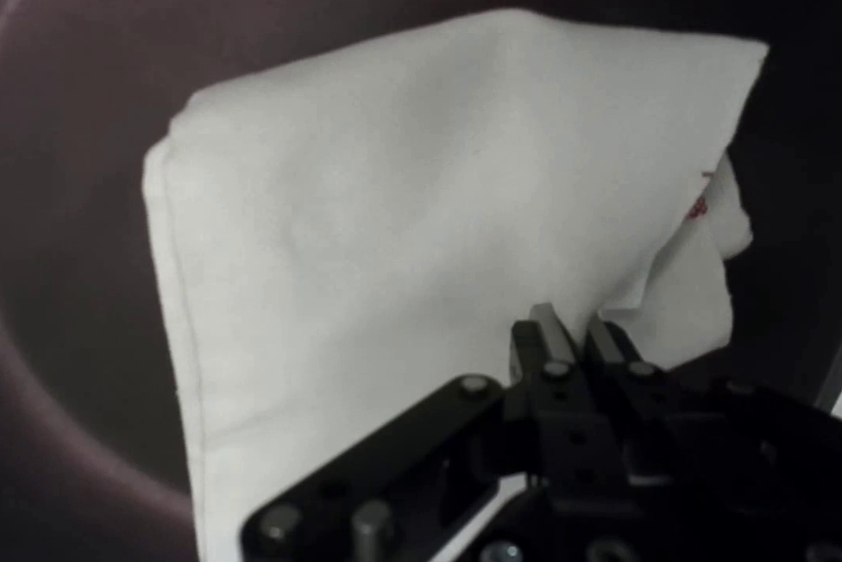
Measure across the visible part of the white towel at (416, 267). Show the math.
Actual size ~ 17.3 cm
Edges: (169, 338), (705, 185)
Size in the image = sqrt((705 - 169)**2 + (338 - 185)**2) = 557 px
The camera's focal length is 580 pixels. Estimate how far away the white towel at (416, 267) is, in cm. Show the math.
Depth = focal length * actual size / size in the image = 580 * 17.3 / 557 = 18.0 cm
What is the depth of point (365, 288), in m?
0.181
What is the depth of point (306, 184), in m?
0.176
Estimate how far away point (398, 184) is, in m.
0.178
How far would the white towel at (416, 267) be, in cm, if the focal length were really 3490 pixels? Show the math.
Depth = focal length * actual size / size in the image = 3490 * 17.3 / 557 = 108.4 cm
